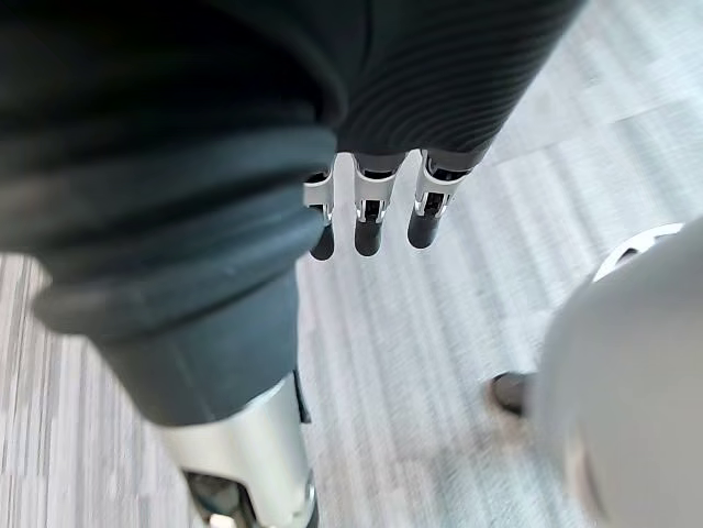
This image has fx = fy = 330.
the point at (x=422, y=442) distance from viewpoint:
53 centimeters.
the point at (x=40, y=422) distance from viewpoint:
88 centimeters.
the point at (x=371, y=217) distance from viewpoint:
17 centimeters.
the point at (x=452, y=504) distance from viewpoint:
50 centimeters.
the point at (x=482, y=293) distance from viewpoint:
54 centimeters.
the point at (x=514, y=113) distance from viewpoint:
57 centimeters.
